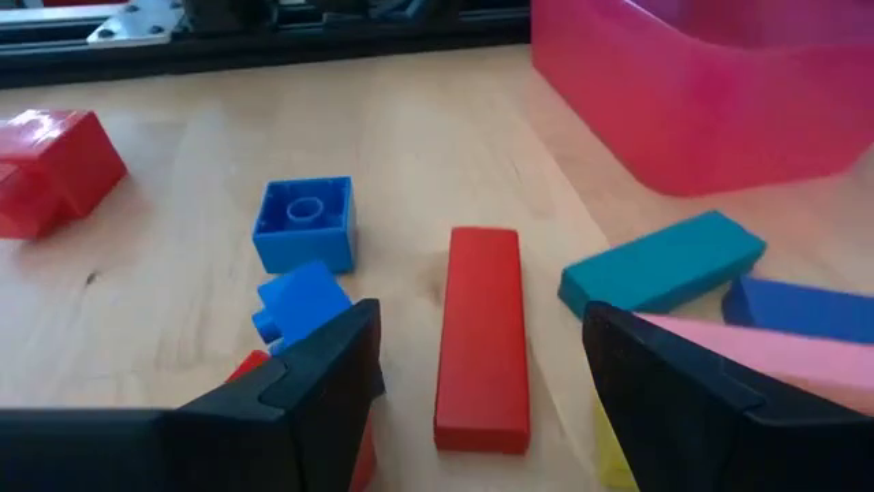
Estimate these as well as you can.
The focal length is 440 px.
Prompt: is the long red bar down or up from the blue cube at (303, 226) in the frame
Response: down

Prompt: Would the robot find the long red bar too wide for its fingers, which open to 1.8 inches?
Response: no

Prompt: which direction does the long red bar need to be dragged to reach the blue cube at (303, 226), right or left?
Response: left

